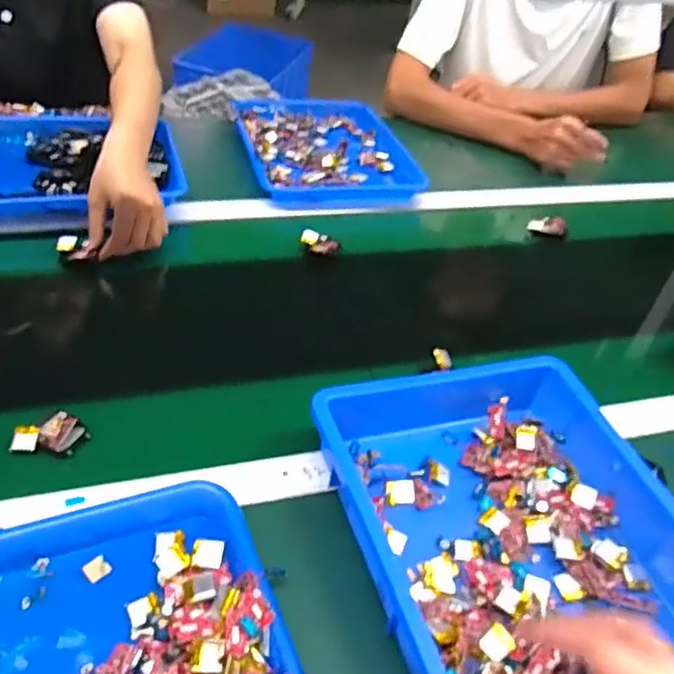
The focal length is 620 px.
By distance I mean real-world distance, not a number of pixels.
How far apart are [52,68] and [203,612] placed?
866 millimetres

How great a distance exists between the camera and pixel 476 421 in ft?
1.932

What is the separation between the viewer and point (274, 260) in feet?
2.832

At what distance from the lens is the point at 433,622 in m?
0.427

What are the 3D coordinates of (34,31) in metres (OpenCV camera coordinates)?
(-0.443, -0.445, 0.920)

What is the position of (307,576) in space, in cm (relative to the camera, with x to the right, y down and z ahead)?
(-2.3, 18.6, 47.2)

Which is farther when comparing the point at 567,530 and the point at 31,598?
the point at 567,530

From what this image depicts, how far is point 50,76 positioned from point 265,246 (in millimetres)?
450

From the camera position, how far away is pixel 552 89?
1.158 metres

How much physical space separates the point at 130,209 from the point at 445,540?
0.474m

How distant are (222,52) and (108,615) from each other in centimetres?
237.1

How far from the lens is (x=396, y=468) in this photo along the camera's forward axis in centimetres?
52.4

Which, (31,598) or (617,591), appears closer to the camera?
(31,598)

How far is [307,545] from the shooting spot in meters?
0.488

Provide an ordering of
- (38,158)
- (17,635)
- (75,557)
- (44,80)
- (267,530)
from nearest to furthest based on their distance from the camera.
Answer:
(17,635)
(75,557)
(267,530)
(38,158)
(44,80)

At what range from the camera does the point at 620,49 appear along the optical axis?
46.28 inches

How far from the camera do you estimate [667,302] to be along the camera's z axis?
1.208 meters

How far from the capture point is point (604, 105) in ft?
3.847

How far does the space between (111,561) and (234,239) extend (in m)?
0.483

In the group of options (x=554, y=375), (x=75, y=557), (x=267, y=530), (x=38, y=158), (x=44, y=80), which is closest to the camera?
(x=75, y=557)

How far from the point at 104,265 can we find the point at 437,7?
74.1 cm

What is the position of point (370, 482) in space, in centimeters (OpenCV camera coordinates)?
(2.8, 12.3, 51.8)
